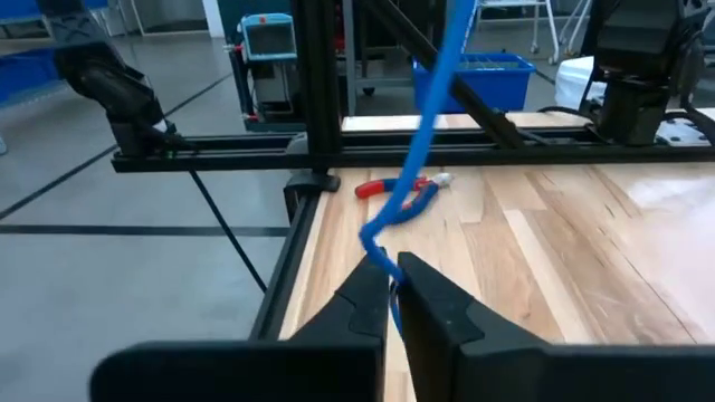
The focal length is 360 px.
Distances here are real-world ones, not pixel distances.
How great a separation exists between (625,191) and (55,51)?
60.7 cm

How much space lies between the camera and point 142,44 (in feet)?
17.19

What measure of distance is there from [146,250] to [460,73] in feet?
5.21

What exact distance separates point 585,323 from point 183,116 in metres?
3.24

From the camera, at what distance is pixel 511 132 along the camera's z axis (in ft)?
1.34

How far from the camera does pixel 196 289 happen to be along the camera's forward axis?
4.294 ft

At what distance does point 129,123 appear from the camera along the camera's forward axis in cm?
43.0

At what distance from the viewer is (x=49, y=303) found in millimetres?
1293

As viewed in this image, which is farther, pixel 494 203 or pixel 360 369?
pixel 494 203

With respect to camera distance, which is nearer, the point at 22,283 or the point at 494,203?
the point at 494,203

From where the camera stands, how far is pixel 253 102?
2.36 metres

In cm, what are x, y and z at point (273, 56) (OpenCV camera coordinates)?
(-48.0, -81.7, 201.1)

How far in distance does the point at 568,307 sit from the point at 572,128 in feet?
0.99

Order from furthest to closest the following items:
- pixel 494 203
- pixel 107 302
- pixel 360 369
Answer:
pixel 107 302, pixel 494 203, pixel 360 369

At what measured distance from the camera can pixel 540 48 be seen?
4152mm

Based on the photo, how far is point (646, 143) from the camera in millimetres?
405

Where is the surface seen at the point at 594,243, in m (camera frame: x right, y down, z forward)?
(0.197, 0.035, 0.300)
